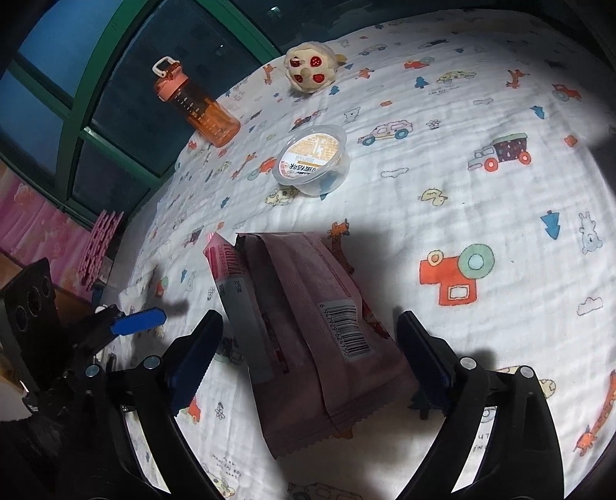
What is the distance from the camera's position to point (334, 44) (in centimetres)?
34.0

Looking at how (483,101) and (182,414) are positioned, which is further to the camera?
(182,414)

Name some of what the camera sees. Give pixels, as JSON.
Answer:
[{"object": "pink snack wrapper", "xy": [308, 327]}]

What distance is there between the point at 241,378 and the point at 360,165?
19.7 cm

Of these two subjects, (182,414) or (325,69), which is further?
(325,69)

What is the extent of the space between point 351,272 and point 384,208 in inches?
1.95

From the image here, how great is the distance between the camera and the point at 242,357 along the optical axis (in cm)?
16.6

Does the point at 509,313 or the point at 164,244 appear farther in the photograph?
the point at 164,244

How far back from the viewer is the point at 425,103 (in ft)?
0.59

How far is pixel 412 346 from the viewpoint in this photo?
87 mm

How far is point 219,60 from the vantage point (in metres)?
0.39

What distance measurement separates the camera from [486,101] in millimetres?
137

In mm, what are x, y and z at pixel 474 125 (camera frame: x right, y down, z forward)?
(132, -98, 137)

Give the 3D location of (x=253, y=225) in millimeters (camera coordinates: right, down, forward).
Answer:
(-57, -23, 232)

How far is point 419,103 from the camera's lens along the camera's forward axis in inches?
7.20

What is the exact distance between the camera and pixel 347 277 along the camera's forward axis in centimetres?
13.8

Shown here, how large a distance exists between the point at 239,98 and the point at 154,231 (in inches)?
14.73

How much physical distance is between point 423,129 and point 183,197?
1.500ft
